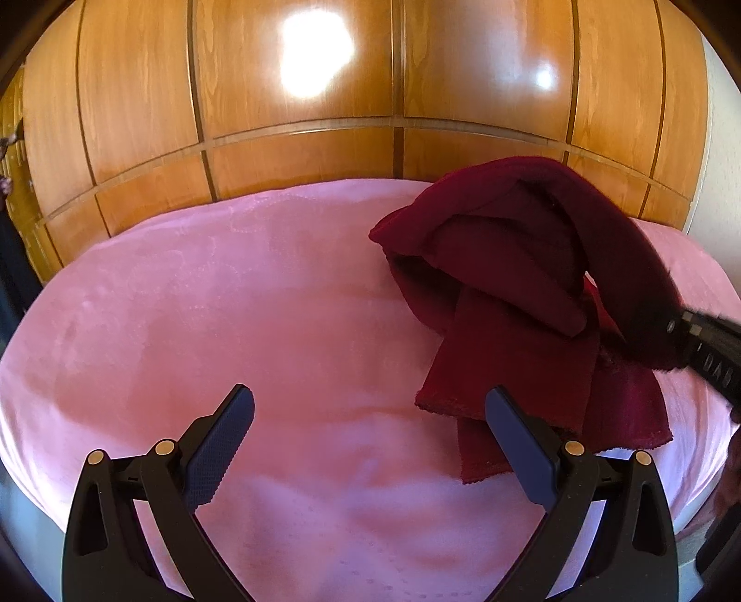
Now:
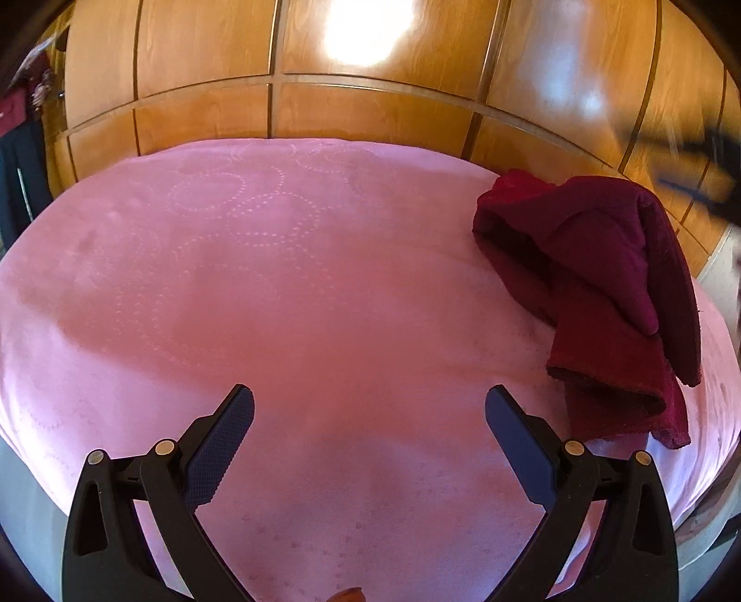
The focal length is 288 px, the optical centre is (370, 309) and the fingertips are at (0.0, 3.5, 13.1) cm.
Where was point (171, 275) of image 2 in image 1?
[130, 356]
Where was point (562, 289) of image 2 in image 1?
[462, 305]
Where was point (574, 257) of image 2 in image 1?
[458, 270]
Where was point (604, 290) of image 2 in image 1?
[498, 298]
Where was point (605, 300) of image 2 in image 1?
[499, 310]
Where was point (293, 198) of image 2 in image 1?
[220, 267]
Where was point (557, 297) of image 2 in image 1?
[456, 314]
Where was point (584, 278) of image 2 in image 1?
[477, 288]
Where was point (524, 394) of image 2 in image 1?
[415, 430]
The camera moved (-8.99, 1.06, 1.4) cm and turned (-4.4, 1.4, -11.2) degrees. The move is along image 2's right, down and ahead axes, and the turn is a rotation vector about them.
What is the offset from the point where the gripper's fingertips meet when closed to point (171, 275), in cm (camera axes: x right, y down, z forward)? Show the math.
In image 1: (130, 356)
Lens distortion: too large to triangulate
Depth: about 19.3 cm
Right of the camera: about -16.3 cm
Down from the camera: about -2.7 cm
From the fingertips = (right, down, depth) - fingertips = (-16.3, -2.7, 19.3) - (0.0, 3.5, 13.1) = (-16.3, -6.2, 6.2) cm
Between the fingers? no
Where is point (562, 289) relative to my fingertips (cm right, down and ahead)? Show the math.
In image 1: (462, 305)
Lens distortion: too large to triangulate
Depth: about 19.7 cm
Right of the camera: about 15.7 cm
Down from the camera: about -1.6 cm
From the fingertips = (right, down, depth) - fingertips = (15.7, -1.6, 19.7) - (0.0, 3.5, 13.1) = (15.7, -5.1, 6.6) cm
Between the fingers? no
